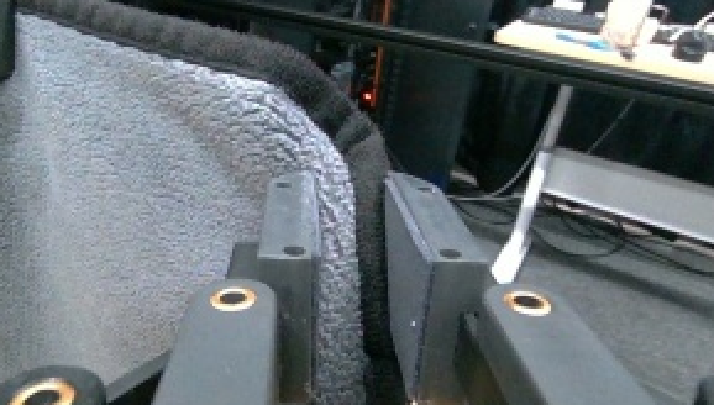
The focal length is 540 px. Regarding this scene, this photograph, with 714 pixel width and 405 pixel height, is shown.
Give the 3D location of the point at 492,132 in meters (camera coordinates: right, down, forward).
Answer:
(0.492, -0.259, 2.025)

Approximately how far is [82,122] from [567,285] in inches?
66.84

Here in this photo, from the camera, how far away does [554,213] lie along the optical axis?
201.2 cm

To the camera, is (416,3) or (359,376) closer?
(359,376)

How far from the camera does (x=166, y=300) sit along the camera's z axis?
11.5cm

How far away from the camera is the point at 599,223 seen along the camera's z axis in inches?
77.81

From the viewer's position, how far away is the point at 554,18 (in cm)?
128.3

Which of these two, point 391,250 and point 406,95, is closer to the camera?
point 391,250

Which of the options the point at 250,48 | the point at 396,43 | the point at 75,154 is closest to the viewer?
the point at 250,48

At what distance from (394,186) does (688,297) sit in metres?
1.863

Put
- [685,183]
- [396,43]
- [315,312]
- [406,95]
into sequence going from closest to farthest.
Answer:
[315,312] < [396,43] < [685,183] < [406,95]

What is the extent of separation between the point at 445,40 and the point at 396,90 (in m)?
0.919

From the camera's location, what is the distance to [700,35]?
119.2 centimetres

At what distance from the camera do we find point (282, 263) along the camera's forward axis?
0.073 meters

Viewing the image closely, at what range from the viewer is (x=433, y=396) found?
82 millimetres

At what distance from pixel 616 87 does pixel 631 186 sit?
0.657m

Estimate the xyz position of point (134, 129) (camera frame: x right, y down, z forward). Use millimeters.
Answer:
(-52, -17, 121)

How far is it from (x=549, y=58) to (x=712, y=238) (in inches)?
32.90

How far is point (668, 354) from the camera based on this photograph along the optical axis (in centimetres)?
144.4

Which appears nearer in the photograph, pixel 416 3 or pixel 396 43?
pixel 396 43

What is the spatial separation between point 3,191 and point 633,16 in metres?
1.184

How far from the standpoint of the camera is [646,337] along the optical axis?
1497 mm

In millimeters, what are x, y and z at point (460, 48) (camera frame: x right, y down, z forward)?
(194, -293, 1039)
